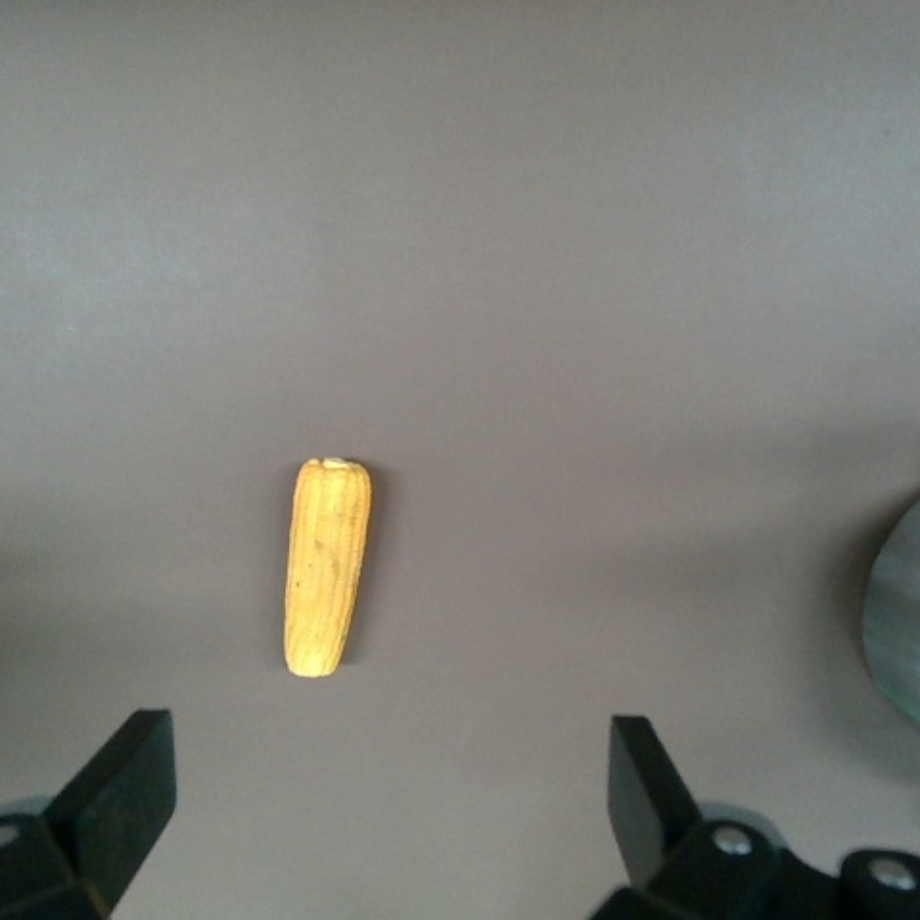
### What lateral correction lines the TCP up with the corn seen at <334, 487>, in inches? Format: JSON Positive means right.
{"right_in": -2.4}

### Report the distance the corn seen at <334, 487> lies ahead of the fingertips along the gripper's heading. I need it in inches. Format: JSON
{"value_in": 12.8}

